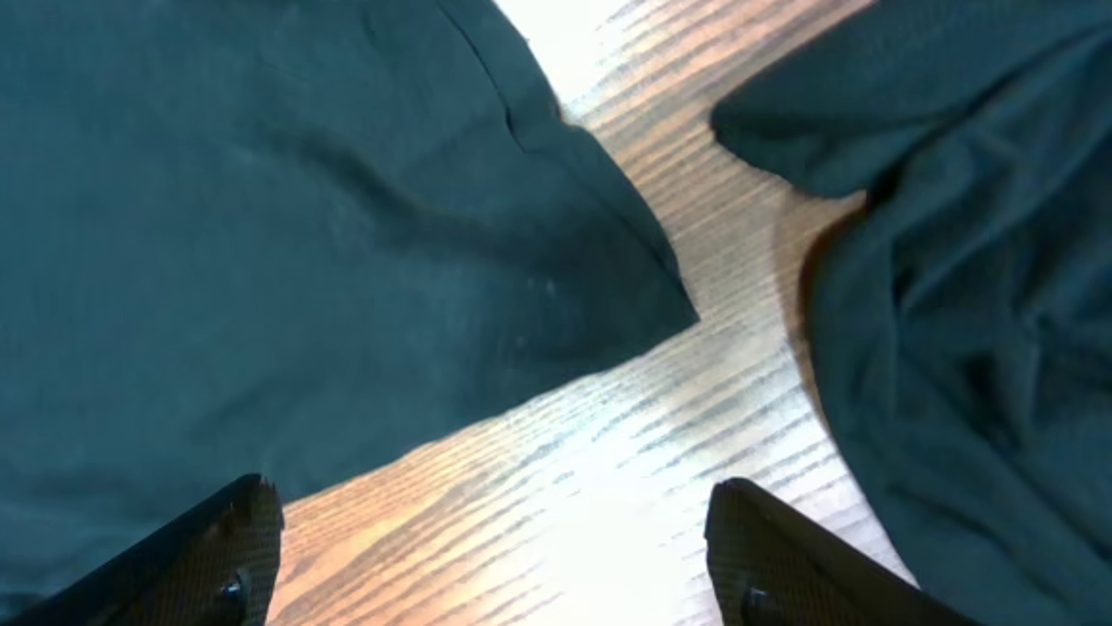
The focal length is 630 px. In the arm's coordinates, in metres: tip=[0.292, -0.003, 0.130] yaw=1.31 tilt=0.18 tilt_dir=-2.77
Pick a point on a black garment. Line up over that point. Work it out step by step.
Black garment: pixel (940, 108)
Where the gripper would land: (535, 271)
Error right in the image ~ 0.116 m
Error up in the image ~ 0.059 m
Image right, in the arm's axes = (cos(yaw), sin(yaw)) = (cos(1.31), sin(1.31)) = (0.258, 0.966)
Image up, in the arm's axes = (-sin(yaw), cos(yaw)) = (-0.966, 0.258)
Move = error right * image right + error up * image up = 0.116 * (0.258, 0.966) + 0.059 * (-0.966, 0.258) = (-0.027, 0.127) m
Target = tip + move = (0.292, -0.003) + (-0.027, 0.127) = (0.265, 0.124) m
Length of the move = sqrt((-0.027)**2 + 0.127**2) = 0.130 m
Lined up to begin with (within 0.02 m)? 0.130 >= 0.02, so no
